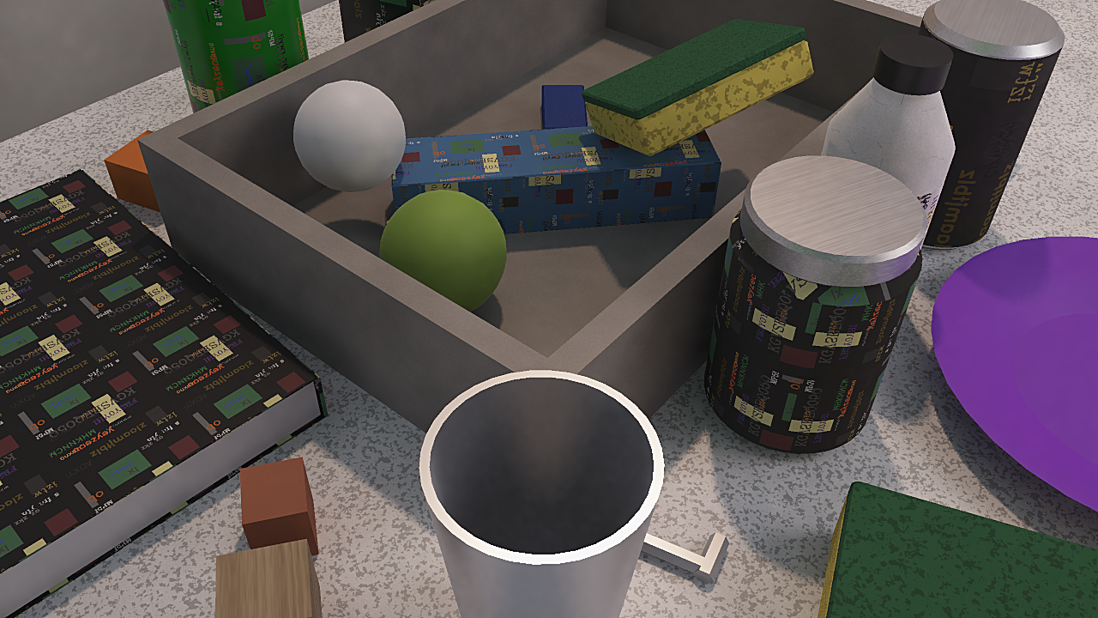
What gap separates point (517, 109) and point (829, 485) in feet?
1.089

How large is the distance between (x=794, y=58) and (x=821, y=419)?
0.649 feet

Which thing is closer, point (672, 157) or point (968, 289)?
point (968, 289)

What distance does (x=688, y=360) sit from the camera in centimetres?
44.2

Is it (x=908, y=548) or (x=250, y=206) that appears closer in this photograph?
(x=908, y=548)

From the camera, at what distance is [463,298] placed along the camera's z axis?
0.448 metres

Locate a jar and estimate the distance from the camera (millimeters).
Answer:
(811, 301), 356 millimeters

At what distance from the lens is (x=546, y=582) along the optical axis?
0.264m

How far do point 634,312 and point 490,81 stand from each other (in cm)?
31.1

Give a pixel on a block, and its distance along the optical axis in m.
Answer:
(563, 106), 0.602 m

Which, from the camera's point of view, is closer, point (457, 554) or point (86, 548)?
point (457, 554)

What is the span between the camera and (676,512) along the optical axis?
1.301 ft

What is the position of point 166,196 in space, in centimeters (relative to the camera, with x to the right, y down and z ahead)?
(-19.1, -5.6, 47.6)

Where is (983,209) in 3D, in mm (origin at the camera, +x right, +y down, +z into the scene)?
(231, -53, 508)

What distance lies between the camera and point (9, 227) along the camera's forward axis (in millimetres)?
490

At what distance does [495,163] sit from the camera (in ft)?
1.681

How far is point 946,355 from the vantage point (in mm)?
439

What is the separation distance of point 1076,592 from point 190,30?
0.495 m

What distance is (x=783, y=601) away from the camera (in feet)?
1.204
